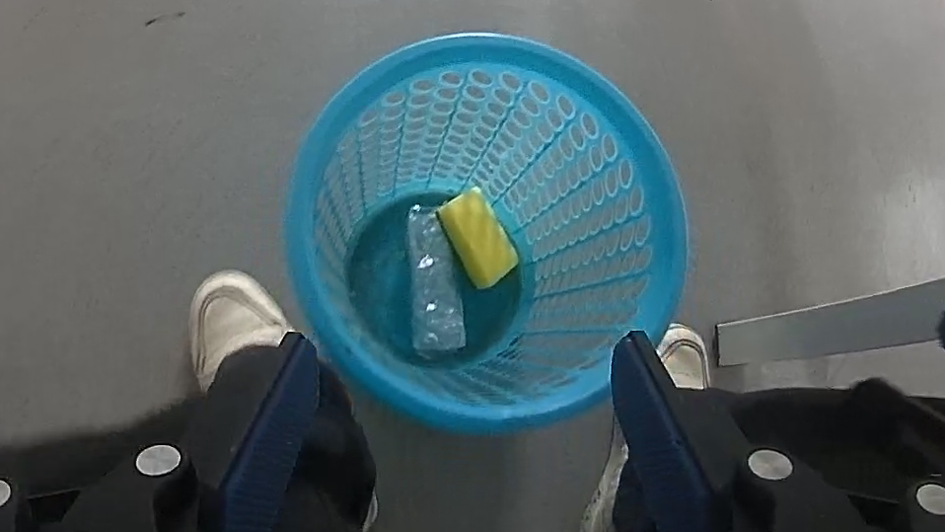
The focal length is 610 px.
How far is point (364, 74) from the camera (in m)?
0.374
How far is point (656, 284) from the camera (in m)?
0.395
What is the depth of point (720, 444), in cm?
8.0
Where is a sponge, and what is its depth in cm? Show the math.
Position in the image: (476, 238)
Endpoints: (454, 198), (501, 280)
Apparent size = √((501 - 454)² + (280 - 198)²) = 95 px
Physical size ≈ 9.1 cm
Distance = focal length · physical size / apparent size = 610 · 9.1 / 95 = 58.4 cm
